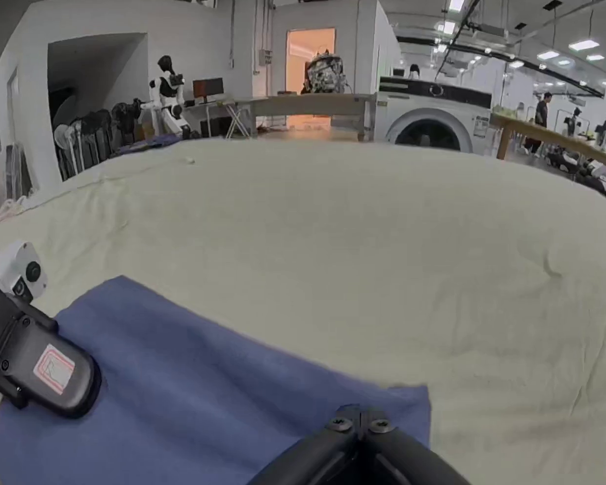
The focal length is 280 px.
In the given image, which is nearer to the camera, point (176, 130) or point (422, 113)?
point (422, 113)

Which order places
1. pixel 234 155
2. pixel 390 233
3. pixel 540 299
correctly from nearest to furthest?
pixel 540 299 < pixel 390 233 < pixel 234 155

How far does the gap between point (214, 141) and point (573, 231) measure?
3.712 feet

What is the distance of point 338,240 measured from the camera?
0.31 m

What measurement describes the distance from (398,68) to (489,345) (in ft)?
6.40

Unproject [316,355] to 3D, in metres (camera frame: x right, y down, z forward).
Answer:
(0.008, 0.076, 0.179)

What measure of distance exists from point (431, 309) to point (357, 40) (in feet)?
22.11

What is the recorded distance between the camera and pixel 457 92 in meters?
1.12

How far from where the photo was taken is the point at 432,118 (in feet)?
4.07

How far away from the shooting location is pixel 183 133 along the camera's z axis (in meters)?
3.60

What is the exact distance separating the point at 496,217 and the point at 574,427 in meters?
0.34

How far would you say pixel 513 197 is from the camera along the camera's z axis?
449mm

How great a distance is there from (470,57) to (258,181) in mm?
8343

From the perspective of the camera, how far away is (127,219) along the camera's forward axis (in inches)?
16.44

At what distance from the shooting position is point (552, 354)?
143mm

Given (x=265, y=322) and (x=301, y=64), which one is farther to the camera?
(x=301, y=64)

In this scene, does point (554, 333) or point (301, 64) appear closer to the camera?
point (554, 333)

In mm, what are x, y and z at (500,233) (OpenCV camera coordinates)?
(263, -20, 311)

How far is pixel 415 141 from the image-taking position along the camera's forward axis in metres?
1.36

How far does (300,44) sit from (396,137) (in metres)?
6.23

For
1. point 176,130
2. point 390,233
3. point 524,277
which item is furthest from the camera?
point 176,130

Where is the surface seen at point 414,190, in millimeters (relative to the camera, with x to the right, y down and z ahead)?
(187, -93, 447)

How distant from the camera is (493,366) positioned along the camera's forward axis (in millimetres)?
147
